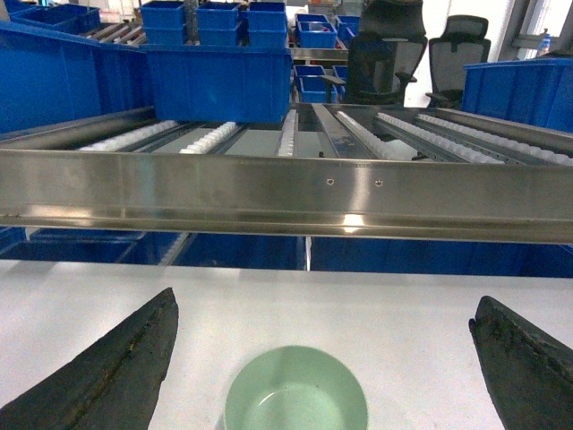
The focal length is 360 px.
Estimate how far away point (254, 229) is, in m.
0.452
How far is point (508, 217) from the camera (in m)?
0.455
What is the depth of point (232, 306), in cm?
45.9
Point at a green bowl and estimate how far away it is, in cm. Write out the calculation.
Position in the image: (295, 394)
Edges: (230, 387), (361, 387)
Span in the image = 361 - 230 = 131 px
Physical span ≈ 11.8 cm
Depth = focal length · physical span / span in the image = 360 · 11.8 / 131 = 32.4 cm
